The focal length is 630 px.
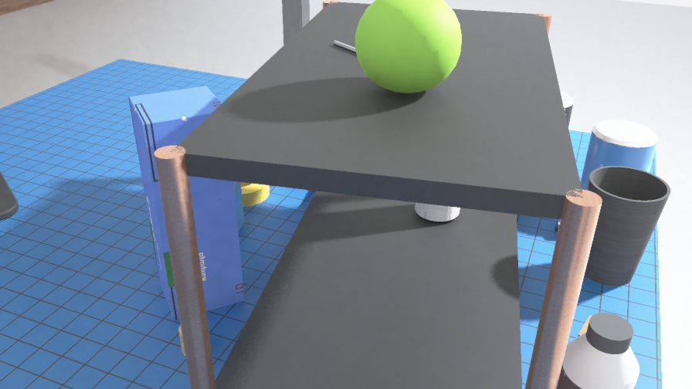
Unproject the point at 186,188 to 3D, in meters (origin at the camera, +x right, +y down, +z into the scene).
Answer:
(-0.103, -0.004, 0.407)

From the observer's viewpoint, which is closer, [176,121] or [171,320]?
[176,121]

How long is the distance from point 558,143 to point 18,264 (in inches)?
22.88

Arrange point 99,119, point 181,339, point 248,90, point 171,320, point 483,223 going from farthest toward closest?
1. point 99,119
2. point 483,223
3. point 171,320
4. point 181,339
5. point 248,90

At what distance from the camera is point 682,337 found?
1.481 m

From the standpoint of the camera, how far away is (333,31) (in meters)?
0.651

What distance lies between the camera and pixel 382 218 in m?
0.752

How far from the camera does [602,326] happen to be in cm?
45.5

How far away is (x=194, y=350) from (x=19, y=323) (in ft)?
0.804

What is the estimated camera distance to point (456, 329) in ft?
1.916

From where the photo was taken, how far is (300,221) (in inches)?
29.31

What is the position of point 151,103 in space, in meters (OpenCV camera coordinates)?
(-0.169, -0.079, 0.550)

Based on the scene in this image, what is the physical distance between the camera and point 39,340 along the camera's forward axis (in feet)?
1.930

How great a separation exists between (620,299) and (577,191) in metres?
0.345

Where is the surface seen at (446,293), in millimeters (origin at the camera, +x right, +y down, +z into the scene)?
(100, 99, 630)

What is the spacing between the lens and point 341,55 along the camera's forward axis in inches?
22.76

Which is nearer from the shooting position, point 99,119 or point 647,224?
point 647,224

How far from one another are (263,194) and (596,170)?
1.314ft

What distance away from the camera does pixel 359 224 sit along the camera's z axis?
74.0 centimetres

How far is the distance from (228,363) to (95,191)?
402 mm

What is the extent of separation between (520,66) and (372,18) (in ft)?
0.545

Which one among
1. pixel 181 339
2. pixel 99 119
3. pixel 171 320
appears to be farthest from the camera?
pixel 99 119

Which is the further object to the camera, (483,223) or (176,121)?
(483,223)
